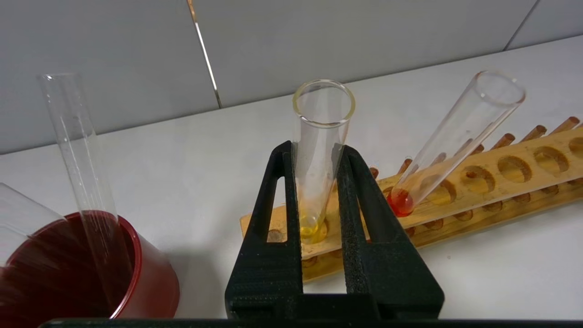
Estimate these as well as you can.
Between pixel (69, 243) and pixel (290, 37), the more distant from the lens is pixel (290, 37).
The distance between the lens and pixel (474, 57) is 42.2 cm.
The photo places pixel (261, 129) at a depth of 35.1 cm.
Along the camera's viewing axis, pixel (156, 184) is 31.1 cm out.
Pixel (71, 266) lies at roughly 19.9 cm from the camera.
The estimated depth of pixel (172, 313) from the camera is 23.4 cm.
